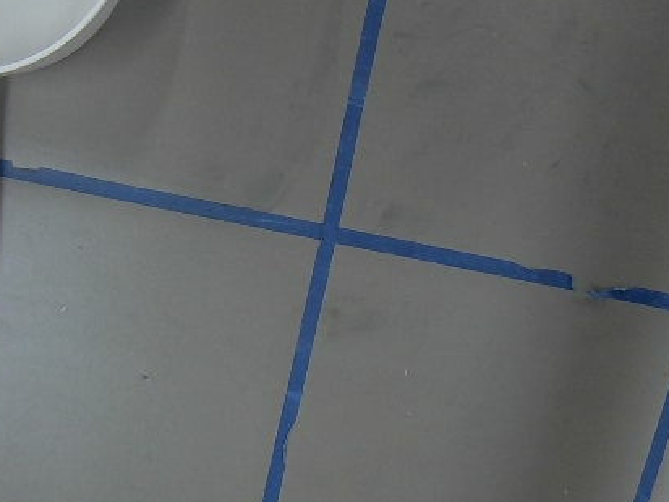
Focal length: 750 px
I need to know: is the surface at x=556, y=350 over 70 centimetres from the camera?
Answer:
no
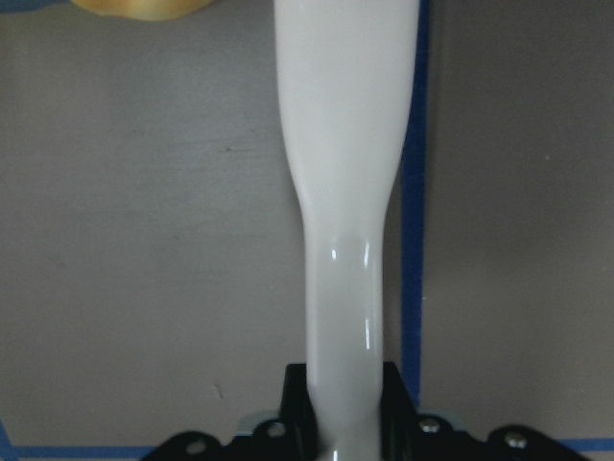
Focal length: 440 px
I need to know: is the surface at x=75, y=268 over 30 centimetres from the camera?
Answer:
no
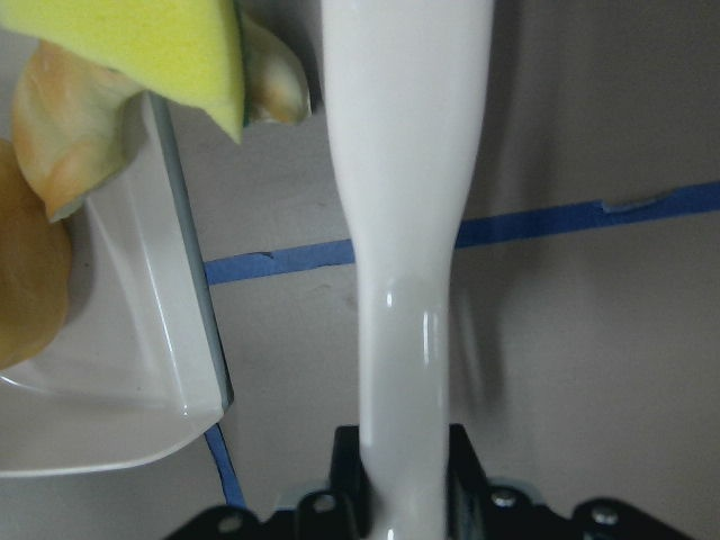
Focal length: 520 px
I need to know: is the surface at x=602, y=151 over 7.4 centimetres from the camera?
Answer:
yes
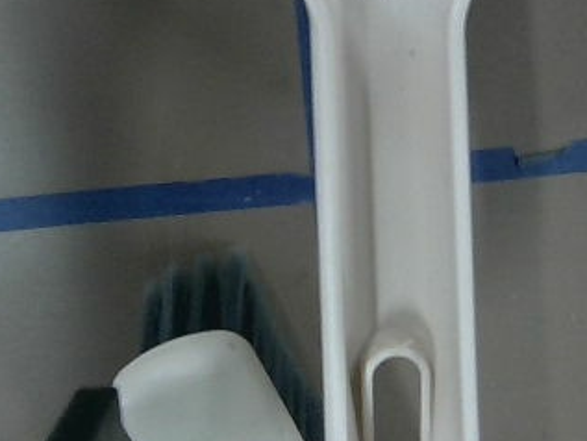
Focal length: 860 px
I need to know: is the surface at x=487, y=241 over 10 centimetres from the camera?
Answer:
yes
